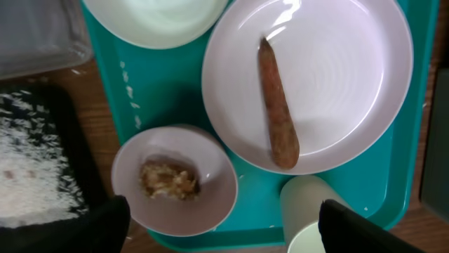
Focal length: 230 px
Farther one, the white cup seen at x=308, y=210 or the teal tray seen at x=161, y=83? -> teal tray
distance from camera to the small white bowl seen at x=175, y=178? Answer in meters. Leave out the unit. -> 0.24
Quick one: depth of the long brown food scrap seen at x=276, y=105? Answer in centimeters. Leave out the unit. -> 22
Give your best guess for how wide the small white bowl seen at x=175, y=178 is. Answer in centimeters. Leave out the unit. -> 12
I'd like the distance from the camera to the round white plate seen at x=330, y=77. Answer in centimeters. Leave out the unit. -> 22
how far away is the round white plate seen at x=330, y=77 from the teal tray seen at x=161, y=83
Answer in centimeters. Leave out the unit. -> 17
